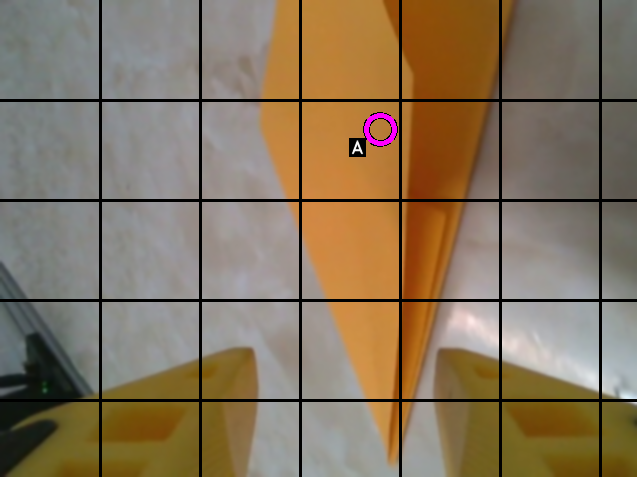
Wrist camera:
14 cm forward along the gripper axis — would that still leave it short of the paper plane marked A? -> No.
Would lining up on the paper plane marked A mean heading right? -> Yes.
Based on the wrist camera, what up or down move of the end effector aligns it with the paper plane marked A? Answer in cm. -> 2.6 cm up.
